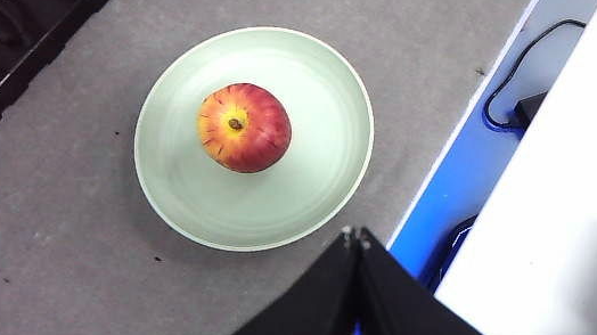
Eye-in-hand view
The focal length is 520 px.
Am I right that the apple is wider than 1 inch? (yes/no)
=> yes
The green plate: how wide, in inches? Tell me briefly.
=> Best guess: 7.9 inches.
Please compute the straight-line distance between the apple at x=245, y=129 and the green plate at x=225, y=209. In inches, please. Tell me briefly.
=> About 3.2 inches, straight-line.
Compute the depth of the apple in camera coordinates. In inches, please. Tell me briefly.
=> The camera is 15.3 inches from the apple.
